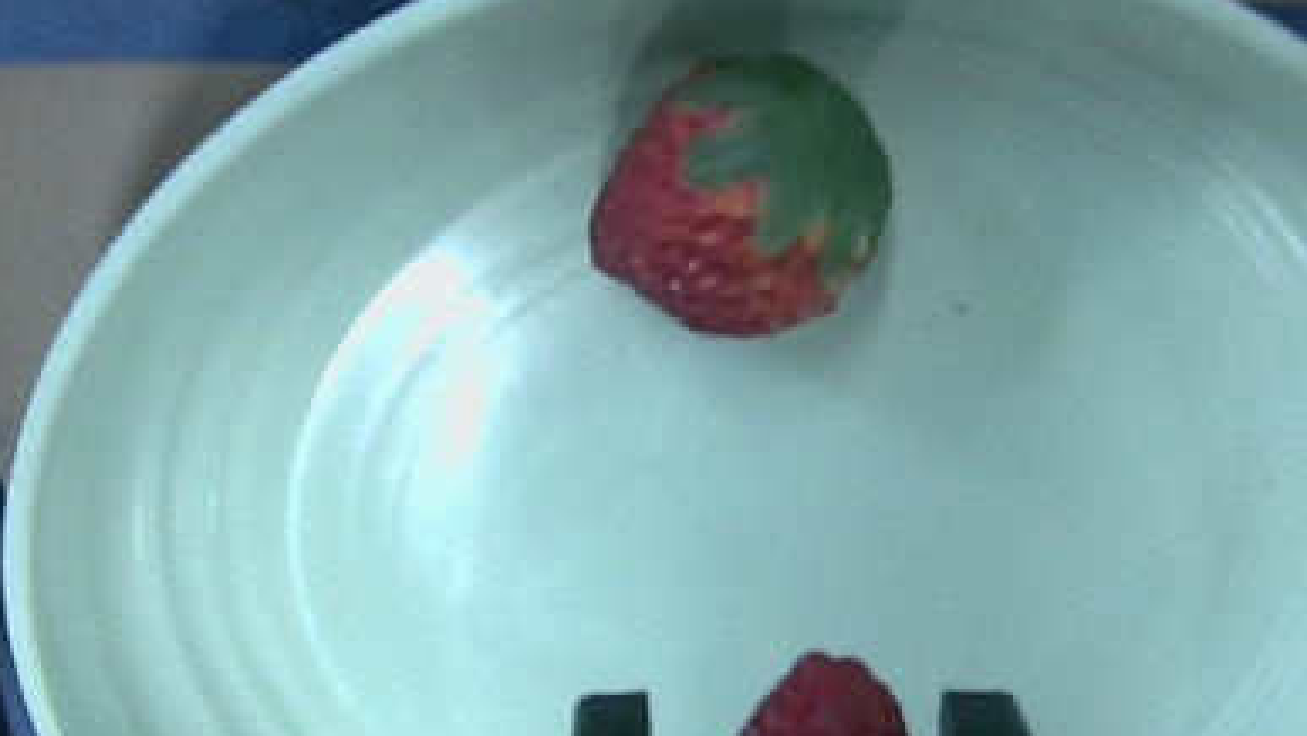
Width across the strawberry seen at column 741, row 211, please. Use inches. 1.1 inches.
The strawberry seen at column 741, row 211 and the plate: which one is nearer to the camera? The strawberry.
